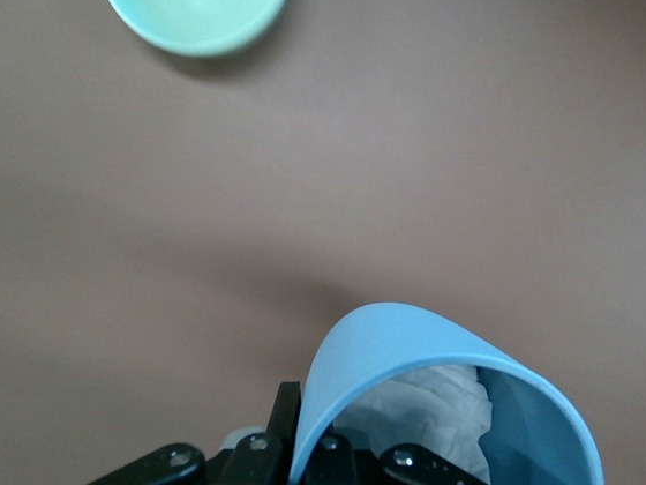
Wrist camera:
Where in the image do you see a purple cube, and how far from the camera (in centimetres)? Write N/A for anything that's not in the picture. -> N/A
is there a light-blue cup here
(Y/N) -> Y
